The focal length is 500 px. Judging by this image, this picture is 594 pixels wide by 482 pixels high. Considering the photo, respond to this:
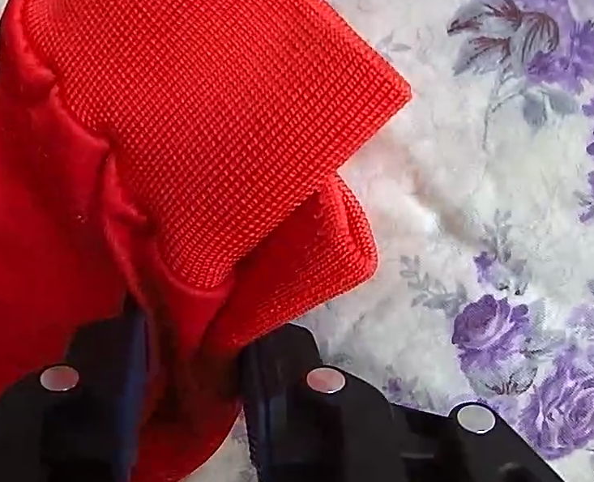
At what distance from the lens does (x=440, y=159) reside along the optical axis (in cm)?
9.3

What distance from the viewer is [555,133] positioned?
8.2 centimetres

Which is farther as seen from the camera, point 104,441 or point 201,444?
point 201,444

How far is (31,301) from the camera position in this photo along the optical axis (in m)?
0.135

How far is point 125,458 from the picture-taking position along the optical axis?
0.231 feet

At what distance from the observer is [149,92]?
84mm

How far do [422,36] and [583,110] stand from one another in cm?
3.5

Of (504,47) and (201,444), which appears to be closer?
(504,47)

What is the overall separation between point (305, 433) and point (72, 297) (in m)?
0.080

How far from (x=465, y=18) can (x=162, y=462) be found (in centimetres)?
12.5

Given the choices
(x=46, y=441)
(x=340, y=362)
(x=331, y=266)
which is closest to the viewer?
(x=46, y=441)

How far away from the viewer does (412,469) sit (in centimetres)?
7.7

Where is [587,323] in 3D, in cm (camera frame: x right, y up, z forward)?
(5.7, -1.8, 8.4)

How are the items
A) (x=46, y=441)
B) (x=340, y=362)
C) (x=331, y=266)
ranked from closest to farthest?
(x=46, y=441) < (x=331, y=266) < (x=340, y=362)

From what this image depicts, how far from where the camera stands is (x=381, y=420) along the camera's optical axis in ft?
0.250

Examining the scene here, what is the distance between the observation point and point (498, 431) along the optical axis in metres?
0.075

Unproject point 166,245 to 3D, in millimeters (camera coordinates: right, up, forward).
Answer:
(-24, -1, 90)

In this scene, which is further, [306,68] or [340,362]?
[340,362]

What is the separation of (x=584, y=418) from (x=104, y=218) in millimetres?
107

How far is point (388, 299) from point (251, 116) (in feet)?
0.154

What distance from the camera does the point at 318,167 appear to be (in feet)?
0.264

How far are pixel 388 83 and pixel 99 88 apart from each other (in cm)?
5.4

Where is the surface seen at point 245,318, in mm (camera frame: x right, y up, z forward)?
(-9, -15, 92)
